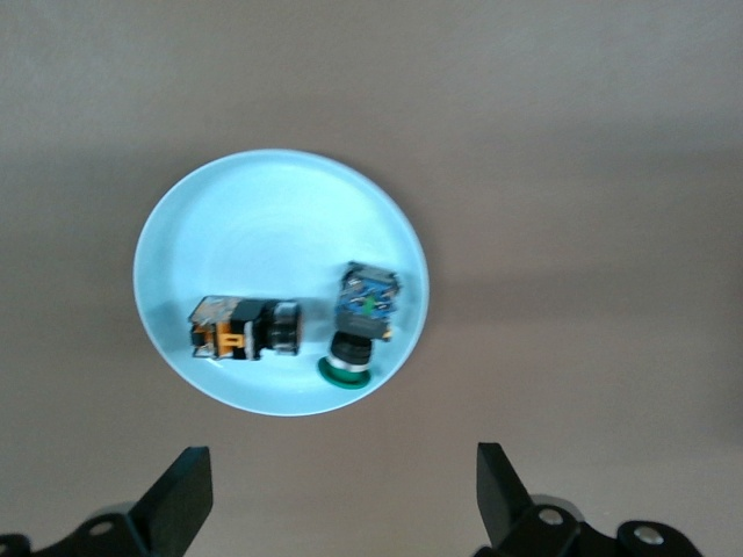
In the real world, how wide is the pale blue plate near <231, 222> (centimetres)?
18.6 centimetres
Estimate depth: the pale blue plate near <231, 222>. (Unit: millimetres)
285 millimetres
